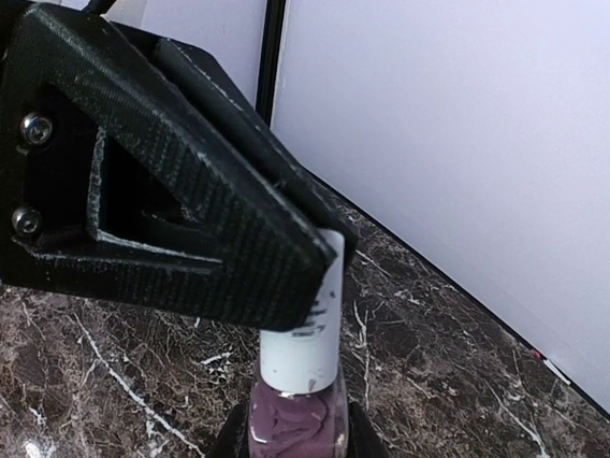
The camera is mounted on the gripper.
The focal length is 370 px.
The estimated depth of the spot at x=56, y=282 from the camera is 0.067 metres.
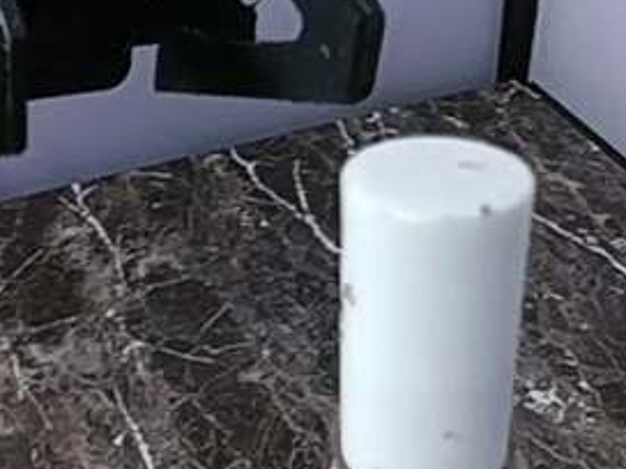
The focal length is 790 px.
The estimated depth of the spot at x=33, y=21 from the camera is 0.154 metres.
